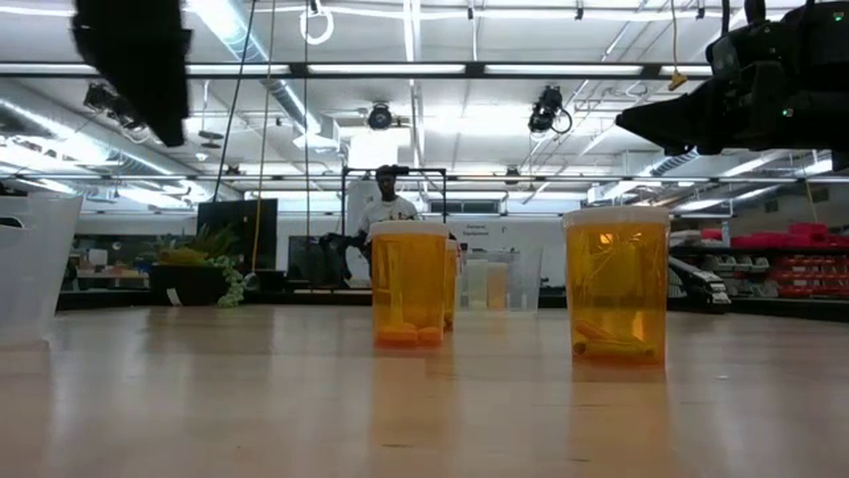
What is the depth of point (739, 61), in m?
0.397
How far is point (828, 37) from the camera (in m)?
0.395
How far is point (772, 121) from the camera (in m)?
0.337
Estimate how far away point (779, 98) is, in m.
0.335
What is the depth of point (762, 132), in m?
0.340
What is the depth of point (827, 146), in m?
0.408
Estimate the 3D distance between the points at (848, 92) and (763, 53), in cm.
9.1
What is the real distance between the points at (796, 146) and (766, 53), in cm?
10.0
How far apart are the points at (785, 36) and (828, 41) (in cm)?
6.0
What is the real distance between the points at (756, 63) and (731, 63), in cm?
8.5
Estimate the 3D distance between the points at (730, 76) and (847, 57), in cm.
9.0
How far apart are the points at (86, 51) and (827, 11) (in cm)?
58.8
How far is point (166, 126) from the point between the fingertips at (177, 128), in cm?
2.3
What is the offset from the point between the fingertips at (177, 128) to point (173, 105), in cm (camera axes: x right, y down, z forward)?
1.1, -0.5, -2.3
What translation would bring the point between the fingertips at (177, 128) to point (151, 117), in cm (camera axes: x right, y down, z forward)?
-2.2, -0.9, 1.3
